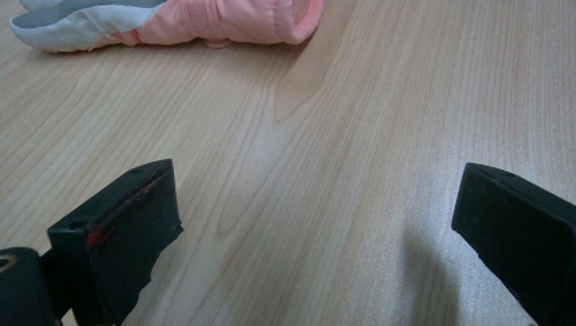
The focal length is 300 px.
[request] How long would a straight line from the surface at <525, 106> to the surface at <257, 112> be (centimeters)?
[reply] Roughly 12.5 centimeters in a straight line.
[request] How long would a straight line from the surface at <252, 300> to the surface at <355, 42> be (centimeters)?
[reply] Roughly 14.2 centimeters in a straight line.
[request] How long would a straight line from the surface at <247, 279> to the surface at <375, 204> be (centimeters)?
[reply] Roughly 5.8 centimeters in a straight line.
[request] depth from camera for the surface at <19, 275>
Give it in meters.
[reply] About 0.053 meters from the camera.
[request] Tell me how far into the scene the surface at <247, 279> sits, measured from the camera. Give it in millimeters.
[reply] Roughly 110 millimeters from the viewpoint.
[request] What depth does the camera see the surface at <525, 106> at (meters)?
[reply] Roughly 0.134 meters.
